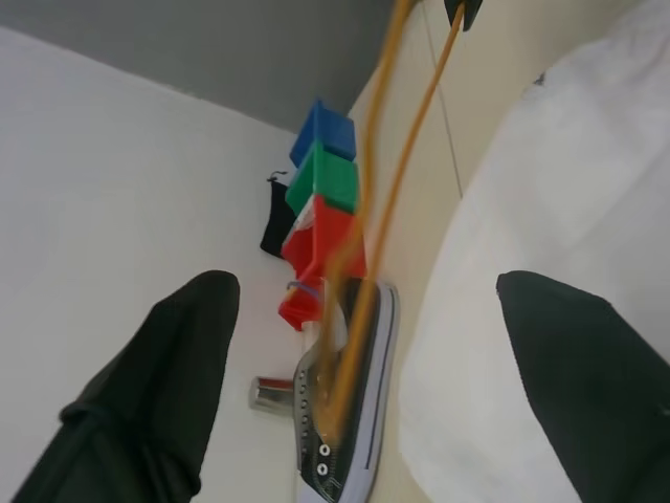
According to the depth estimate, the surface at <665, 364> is 6.2 centimetres from the camera.
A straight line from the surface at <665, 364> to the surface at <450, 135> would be 39.8 centimetres long.
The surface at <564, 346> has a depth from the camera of 7.5 centimetres.
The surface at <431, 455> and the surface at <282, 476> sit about 31.6 centimetres from each other.
